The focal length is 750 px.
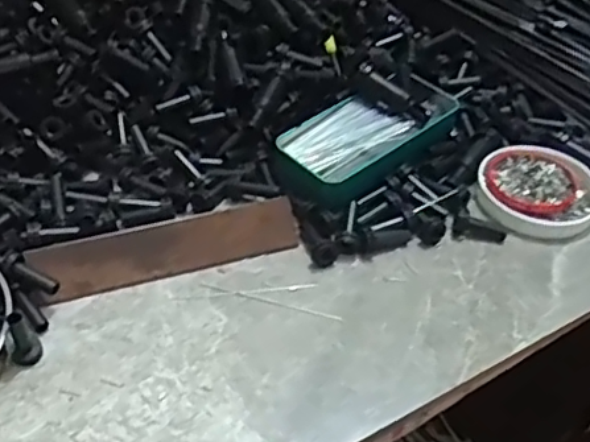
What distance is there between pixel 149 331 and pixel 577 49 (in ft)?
1.560

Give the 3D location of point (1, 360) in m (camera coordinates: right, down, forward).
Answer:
(-0.178, 0.085, 0.438)

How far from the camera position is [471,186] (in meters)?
0.592

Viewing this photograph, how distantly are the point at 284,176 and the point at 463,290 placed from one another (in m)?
0.156

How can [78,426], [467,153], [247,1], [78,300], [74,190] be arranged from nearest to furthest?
[78,426], [78,300], [74,190], [467,153], [247,1]

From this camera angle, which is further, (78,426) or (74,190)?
(74,190)

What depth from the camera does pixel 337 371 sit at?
1.501ft

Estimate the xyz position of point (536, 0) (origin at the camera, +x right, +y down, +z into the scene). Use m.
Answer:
(0.224, -0.204, 0.741)

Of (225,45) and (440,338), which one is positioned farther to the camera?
(225,45)

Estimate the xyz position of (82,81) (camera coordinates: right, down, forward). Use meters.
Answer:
(-0.171, -0.112, 0.602)

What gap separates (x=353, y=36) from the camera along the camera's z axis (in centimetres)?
71.7

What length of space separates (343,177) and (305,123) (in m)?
0.077

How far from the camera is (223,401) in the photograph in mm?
433

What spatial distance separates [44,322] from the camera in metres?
0.458

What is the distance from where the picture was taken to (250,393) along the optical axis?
0.438 m

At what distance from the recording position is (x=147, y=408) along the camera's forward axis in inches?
16.68

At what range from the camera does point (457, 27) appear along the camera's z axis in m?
0.738

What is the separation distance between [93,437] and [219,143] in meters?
0.281

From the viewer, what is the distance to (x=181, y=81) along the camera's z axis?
61.1 centimetres

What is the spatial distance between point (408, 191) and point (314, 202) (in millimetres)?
78

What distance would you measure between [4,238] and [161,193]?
119 mm

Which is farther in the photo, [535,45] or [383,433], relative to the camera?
[535,45]

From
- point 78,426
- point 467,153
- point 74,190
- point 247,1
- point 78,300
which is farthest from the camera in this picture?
point 247,1
